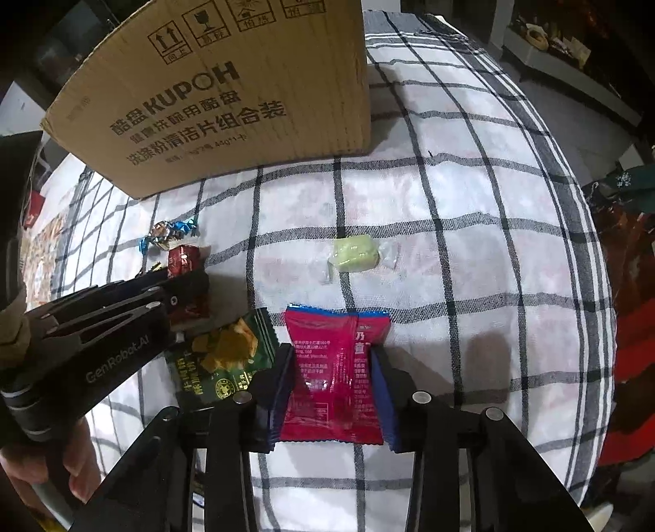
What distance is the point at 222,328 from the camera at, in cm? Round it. 14 centimeters
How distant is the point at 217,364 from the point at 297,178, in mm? 135 millimeters
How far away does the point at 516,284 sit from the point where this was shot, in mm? 128 millimeters
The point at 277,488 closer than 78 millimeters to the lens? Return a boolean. False
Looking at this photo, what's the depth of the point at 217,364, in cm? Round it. 14 centimeters
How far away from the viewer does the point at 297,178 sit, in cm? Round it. 17 centimeters
